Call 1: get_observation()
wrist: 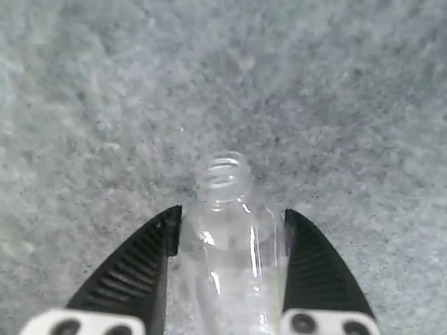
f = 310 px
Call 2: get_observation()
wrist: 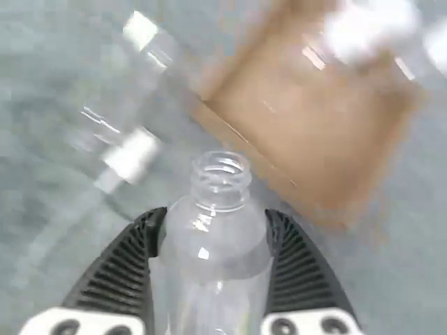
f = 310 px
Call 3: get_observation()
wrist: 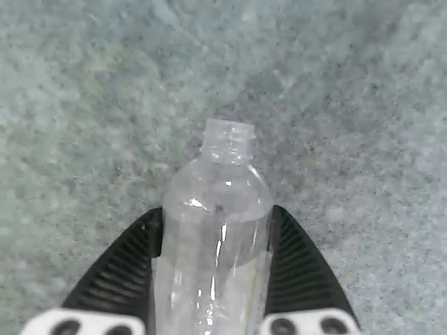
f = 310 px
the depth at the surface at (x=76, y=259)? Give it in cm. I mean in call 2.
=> roughly 24.6 centimeters
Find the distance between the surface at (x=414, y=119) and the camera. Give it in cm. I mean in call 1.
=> roughly 12.1 centimeters
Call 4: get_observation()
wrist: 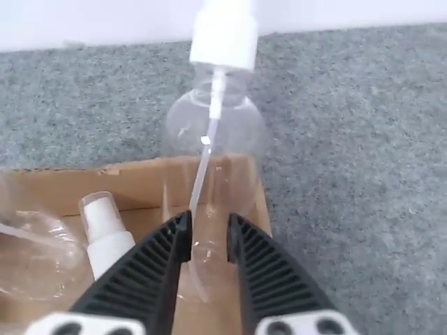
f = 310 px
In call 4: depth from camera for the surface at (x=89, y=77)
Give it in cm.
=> roughly 31.7 centimeters
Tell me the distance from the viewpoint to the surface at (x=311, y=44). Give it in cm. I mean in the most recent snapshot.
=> roughly 31.1 centimeters
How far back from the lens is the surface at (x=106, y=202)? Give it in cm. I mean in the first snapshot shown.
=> roughly 14.2 centimeters
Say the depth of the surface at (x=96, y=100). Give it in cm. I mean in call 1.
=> roughly 12.3 centimeters
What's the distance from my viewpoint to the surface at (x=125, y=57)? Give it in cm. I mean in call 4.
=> roughly 32.4 centimeters
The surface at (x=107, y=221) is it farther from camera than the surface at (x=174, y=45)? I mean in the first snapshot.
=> yep
